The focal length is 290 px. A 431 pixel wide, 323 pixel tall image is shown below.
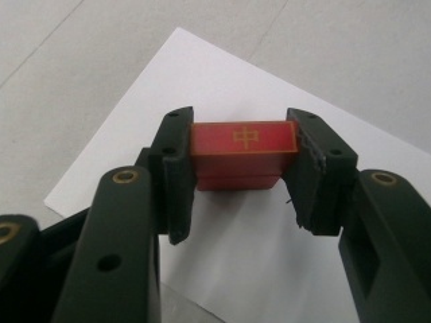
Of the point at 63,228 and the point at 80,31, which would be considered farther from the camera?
the point at 80,31

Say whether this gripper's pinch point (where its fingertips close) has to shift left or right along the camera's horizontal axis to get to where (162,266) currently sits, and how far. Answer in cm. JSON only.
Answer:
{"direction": "left", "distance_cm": 2.7}

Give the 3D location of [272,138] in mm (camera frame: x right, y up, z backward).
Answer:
(19, 8, -98)

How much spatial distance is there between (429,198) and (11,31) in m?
0.213

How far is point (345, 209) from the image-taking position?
0.274 ft

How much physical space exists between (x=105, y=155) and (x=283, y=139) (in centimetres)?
7.6

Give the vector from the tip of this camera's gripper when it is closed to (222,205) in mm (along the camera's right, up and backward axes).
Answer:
(-3, -23, -15)

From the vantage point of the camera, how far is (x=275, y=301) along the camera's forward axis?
4.42 inches

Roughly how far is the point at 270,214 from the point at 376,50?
0.345 feet

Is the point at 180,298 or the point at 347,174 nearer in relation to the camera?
the point at 347,174

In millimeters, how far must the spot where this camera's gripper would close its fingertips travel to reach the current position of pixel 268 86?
50

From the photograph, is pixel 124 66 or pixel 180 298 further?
pixel 124 66

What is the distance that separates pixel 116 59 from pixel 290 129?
0.093 m

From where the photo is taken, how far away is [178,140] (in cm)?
8.8

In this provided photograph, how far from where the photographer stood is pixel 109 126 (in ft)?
0.431

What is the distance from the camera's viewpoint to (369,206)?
6.9 centimetres

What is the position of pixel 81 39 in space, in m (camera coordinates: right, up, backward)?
(-0.067, 0.061, -0.146)

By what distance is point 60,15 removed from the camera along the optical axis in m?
0.150

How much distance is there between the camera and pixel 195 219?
12.1 cm

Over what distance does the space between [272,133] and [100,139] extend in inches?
3.01

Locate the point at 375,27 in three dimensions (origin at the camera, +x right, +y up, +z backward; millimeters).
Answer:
(86, 72, -155)

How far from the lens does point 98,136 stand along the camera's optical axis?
130 mm

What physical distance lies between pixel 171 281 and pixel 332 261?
0.212 ft

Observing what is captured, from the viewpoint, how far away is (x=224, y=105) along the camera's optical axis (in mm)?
137

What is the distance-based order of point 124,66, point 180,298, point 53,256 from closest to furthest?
point 53,256
point 180,298
point 124,66

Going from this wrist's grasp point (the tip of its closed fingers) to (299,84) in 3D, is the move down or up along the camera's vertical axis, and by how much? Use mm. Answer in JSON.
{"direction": "up", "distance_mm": 33}

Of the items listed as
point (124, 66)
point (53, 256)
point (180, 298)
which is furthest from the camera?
point (124, 66)
